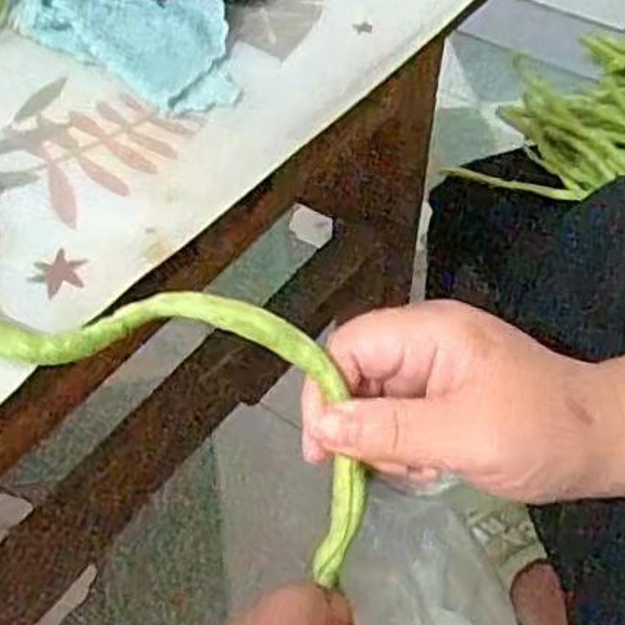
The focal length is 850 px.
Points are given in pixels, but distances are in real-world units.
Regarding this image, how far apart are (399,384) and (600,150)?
0.536m

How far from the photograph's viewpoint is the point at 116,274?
12.00 inches

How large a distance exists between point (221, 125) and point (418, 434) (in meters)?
0.171

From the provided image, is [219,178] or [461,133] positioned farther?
[461,133]

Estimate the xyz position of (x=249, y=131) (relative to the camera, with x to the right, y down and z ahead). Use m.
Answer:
(-0.027, -0.078, 0.367)

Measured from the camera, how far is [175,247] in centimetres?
31.6

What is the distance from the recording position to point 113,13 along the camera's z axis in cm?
40.2

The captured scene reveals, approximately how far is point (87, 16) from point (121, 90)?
0.157 feet

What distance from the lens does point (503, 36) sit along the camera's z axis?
1287 millimetres

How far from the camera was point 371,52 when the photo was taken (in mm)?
408

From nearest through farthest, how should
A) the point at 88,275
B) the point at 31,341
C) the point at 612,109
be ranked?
the point at 31,341
the point at 88,275
the point at 612,109

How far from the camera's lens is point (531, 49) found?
1288 mm

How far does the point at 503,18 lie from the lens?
4.158ft

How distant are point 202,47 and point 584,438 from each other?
24.5 cm

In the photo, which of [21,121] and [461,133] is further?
[461,133]

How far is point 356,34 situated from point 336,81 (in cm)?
4.1

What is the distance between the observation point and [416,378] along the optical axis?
0.937 ft

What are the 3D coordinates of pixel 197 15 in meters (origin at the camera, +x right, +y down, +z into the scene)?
(-0.055, -0.142, 0.403)

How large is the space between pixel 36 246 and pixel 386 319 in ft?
0.441

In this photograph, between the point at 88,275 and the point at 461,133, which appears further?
the point at 461,133

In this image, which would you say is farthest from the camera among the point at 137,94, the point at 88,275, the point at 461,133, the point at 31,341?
the point at 461,133

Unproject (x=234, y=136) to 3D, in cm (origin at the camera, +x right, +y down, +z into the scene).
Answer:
(-3.4, -7.6, 36.5)

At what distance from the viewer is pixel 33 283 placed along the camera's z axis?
304 millimetres
